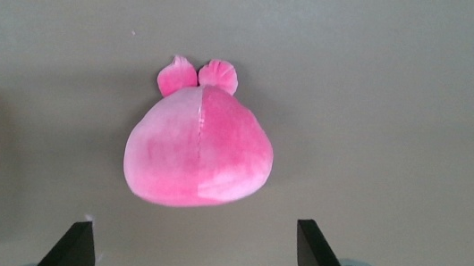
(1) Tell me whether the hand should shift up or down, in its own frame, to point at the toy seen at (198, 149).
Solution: down
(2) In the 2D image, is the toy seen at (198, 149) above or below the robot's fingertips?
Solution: Above.
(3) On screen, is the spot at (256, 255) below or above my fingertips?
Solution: Below.
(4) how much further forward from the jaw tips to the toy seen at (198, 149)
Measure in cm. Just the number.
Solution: 23.0
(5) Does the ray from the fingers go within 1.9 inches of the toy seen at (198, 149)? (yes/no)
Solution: Yes.
